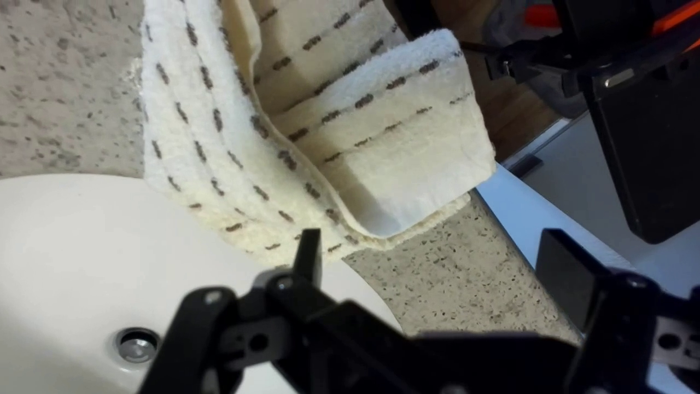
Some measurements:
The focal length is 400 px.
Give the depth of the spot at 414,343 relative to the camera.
0.084 m

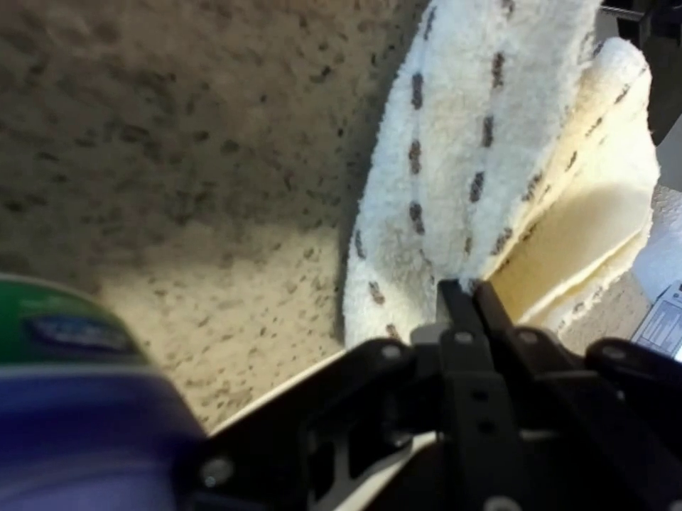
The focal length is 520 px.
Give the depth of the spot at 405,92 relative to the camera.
0.157 m

